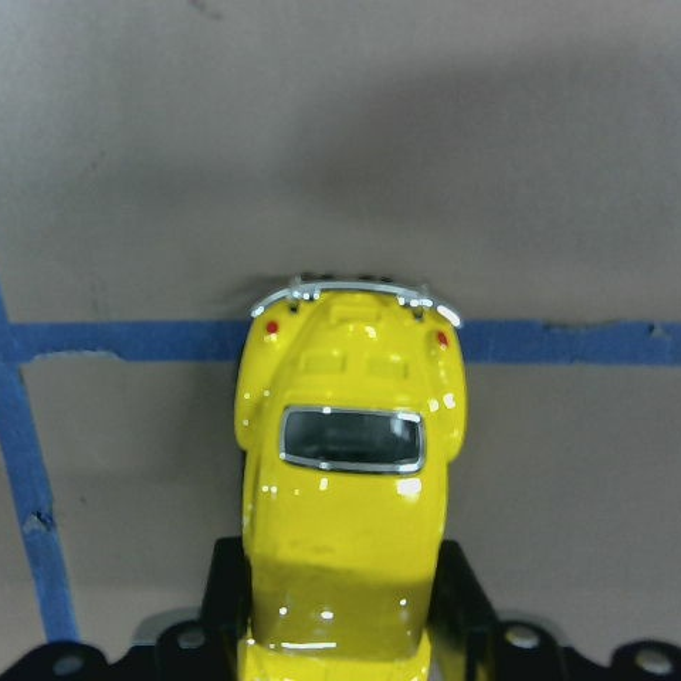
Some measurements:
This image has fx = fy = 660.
Prompt: In your own frame, how far and which ways do you need to move to touch the car at pixel (351, 483)?
Response: Estimate: 0.00 m right, 0.03 m up and 0.03 m back.

